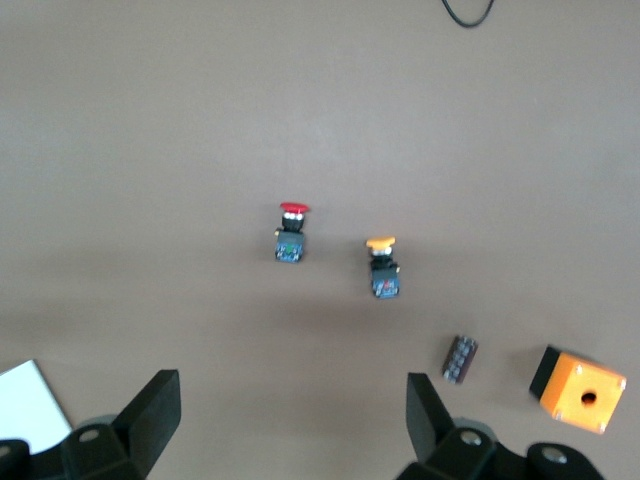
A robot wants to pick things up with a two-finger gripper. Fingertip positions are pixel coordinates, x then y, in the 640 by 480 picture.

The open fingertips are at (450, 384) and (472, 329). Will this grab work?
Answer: Yes

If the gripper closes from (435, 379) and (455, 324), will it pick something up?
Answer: No

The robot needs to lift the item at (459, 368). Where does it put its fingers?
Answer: [[437, 352], [476, 362]]

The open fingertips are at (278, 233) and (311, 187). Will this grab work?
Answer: No

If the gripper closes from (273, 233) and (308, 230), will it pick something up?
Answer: Yes

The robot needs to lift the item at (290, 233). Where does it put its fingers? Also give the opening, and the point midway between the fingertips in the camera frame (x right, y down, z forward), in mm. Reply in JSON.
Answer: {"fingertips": [[270, 228], [311, 233]], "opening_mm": 58, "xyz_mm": [-43, -14, 536]}

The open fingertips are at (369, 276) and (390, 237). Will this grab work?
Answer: No

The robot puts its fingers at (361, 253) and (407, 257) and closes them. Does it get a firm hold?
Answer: Yes

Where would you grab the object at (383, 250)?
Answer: [[363, 267], [404, 263]]

